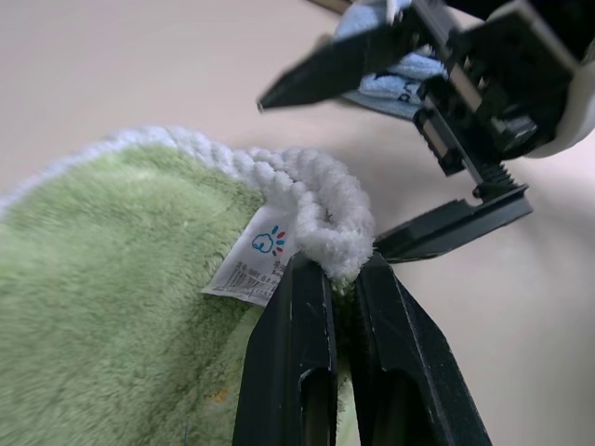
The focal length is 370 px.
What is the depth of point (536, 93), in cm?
12.1
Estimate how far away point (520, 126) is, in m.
0.12
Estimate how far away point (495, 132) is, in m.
0.13
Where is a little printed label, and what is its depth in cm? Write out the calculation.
Position in the image: (256, 259)
Opposite edges: (234, 297), (290, 215)
Span in the image = √((290 - 234)² + (297 - 215)²) = 99 px
Physical span ≈ 3.2 cm
Depth = focal length · physical span / span in the image = 370 · 3.2 / 99 = 12.0 cm
